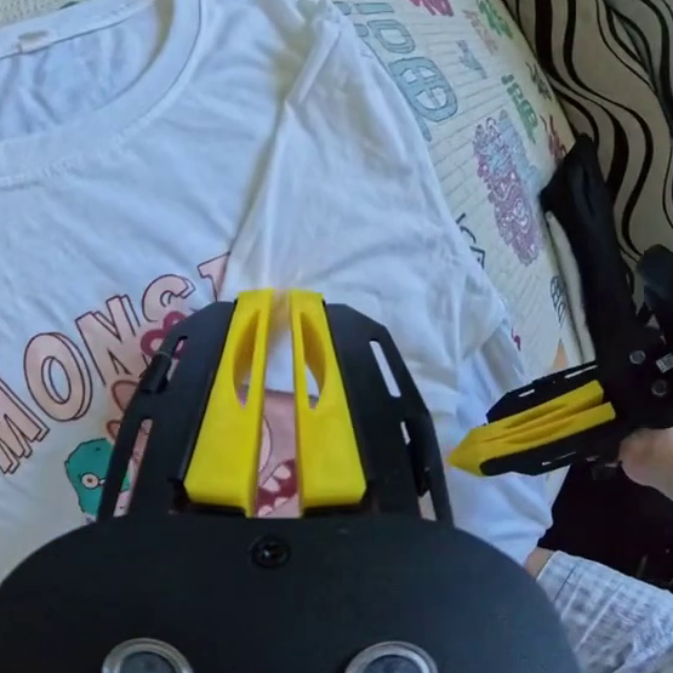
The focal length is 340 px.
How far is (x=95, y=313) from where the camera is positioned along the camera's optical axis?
0.12m

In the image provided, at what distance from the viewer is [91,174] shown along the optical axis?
110 millimetres

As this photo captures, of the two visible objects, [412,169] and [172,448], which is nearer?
[172,448]

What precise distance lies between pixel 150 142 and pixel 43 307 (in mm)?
90

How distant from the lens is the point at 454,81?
260 millimetres

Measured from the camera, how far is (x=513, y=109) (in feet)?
1.10

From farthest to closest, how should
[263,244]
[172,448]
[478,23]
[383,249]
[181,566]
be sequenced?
1. [478,23]
2. [383,249]
3. [263,244]
4. [172,448]
5. [181,566]

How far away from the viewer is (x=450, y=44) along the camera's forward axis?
266 mm

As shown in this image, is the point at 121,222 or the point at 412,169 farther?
the point at 412,169

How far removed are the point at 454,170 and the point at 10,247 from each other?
0.974 ft

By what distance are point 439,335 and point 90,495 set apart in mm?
230

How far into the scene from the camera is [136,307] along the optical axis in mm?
129

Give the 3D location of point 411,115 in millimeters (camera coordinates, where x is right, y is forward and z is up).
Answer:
(63, 220, 162)

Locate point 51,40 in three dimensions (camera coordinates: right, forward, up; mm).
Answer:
(-135, 83, 142)

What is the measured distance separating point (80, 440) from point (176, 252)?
9.7 cm

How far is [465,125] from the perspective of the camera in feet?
0.86

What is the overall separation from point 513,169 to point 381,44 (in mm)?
195

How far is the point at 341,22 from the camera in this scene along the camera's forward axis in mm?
183

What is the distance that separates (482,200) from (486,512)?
0.948 ft

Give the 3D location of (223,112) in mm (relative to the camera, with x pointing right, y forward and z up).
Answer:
(-55, 141, 114)

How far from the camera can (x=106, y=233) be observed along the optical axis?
11.8 centimetres

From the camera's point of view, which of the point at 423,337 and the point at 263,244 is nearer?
the point at 263,244

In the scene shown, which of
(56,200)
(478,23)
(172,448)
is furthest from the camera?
(478,23)
